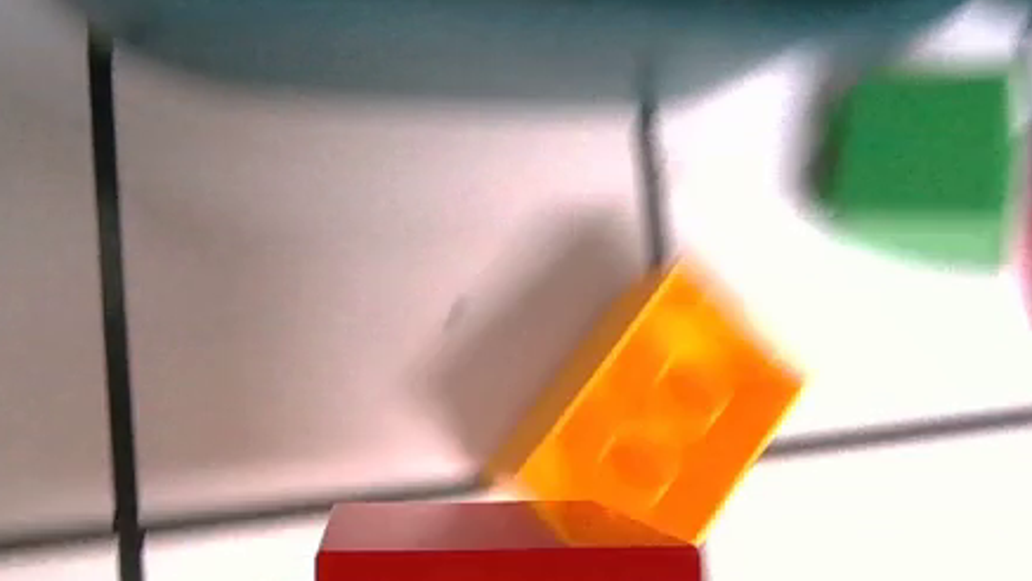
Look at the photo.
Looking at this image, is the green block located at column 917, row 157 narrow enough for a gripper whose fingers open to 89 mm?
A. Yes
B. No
A
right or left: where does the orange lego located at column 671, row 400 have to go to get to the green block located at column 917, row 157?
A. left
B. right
B
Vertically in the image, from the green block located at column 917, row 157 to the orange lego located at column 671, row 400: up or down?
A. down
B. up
A
